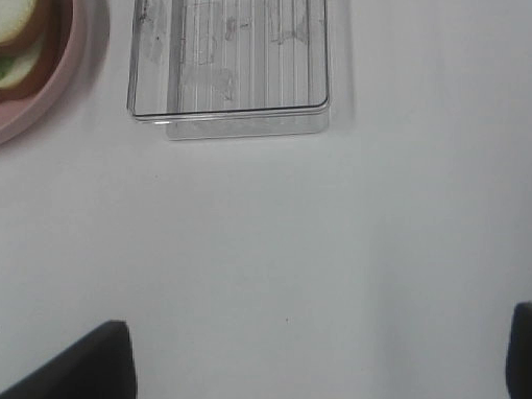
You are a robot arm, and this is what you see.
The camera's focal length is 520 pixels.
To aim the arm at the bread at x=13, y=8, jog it 22 centimeters to the left and 8 centimeters up.
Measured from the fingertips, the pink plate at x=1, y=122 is 37 centimeters away.
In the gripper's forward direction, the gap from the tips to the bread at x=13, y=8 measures 33 centimeters.
